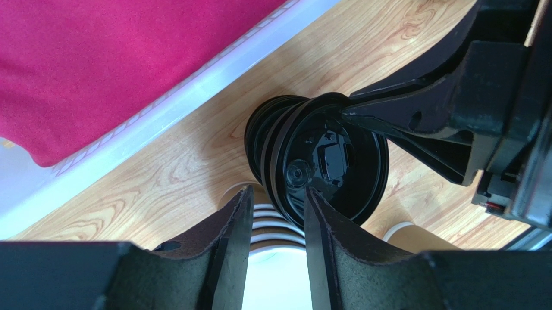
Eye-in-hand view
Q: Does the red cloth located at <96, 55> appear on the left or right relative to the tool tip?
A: Left.
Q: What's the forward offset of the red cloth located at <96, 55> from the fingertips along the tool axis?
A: Approximately 7.6 centimeters.
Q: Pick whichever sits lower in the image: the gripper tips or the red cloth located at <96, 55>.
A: The gripper tips.
